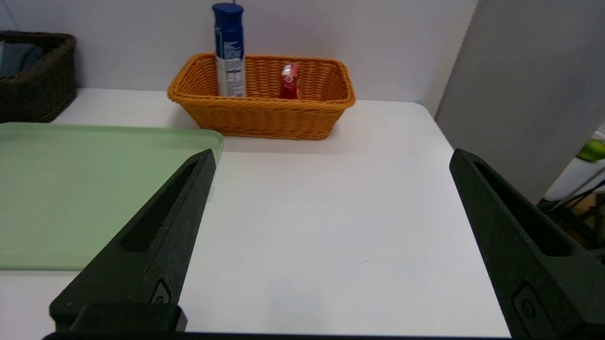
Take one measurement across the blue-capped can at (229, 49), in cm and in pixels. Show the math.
Actual size ≈ 4.4 cm
Edge pixels: (216, 50), (243, 49)
Apparent size = sqrt((243 - 216)^2 + (50 - 49)^2) = 27 px
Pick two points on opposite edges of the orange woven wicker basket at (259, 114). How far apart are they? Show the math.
Actual size ≈ 28.2 cm
Edge pixels: (167, 92), (354, 101)
Apparent size = sqrt((354 - 167)^2 + (101 - 92)^2) = 187 px
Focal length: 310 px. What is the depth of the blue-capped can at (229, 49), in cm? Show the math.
Distance = focal length * actual size / apparent size = 310 * 4.4 / 27 = 50.5 cm
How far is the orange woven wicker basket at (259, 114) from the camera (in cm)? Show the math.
Distance = focal length * actual size / apparent size = 310 * 28.2 / 187 = 46.7 cm
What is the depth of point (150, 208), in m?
0.084
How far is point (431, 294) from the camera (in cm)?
33.1
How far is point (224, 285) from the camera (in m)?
0.325
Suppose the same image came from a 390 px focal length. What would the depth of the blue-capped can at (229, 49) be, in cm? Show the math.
Distance = focal length * actual size / apparent size = 390 * 4.4 / 27 = 63.6 cm
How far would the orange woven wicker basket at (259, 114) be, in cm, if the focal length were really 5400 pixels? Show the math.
Distance = focal length * actual size / apparent size = 5400 * 28.2 / 187 = 814.3 cm
